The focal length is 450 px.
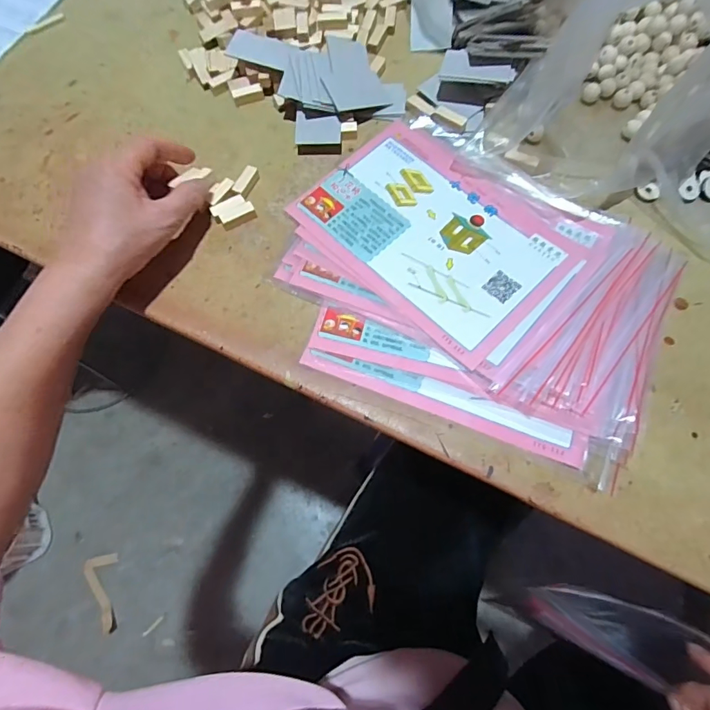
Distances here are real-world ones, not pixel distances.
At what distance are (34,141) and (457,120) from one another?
0.398 metres

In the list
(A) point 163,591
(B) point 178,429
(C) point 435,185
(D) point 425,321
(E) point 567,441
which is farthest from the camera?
(B) point 178,429

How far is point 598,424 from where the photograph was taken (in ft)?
1.036

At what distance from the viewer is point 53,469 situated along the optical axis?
41.50 inches

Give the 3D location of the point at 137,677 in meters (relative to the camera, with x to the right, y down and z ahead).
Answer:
(-0.431, 0.639, 0.901)

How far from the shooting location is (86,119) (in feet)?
1.458

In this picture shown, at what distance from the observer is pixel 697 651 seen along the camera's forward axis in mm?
306

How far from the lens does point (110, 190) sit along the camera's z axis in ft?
1.071

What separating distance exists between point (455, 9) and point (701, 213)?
299 millimetres

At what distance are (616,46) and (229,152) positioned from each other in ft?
1.226

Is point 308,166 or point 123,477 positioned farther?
point 123,477

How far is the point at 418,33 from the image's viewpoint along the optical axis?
45.5cm

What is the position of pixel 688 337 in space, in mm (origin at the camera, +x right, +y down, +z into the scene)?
(252, -13, 343)

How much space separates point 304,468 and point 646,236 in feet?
2.820

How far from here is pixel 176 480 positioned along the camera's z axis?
41.08 inches

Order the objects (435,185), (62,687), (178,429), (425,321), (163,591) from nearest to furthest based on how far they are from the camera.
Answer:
1. (62,687)
2. (425,321)
3. (435,185)
4. (163,591)
5. (178,429)

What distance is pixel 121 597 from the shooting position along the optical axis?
96.3cm

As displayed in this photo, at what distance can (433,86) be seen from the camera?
432 mm

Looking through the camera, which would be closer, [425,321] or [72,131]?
[425,321]

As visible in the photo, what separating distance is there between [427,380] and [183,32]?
450mm

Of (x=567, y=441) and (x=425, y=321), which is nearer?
(x=567, y=441)

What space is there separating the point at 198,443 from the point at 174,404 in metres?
0.117

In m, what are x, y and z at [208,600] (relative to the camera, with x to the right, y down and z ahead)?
(-0.309, 0.517, 0.960)
